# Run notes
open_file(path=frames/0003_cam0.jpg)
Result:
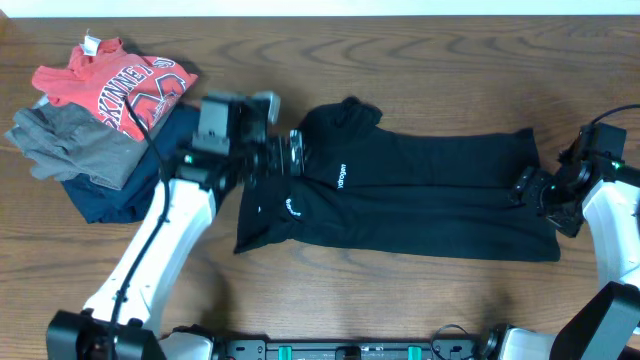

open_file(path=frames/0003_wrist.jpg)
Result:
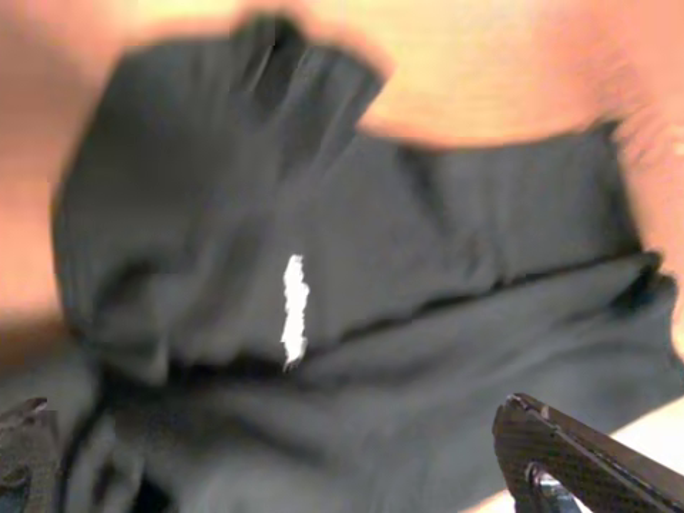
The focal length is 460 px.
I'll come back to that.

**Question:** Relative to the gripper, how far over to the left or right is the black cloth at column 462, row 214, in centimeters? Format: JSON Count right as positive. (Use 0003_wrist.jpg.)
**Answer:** {"right_cm": 14.5}

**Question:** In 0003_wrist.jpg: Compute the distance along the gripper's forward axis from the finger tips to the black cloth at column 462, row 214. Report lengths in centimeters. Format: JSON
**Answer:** {"value_cm": 27.1}

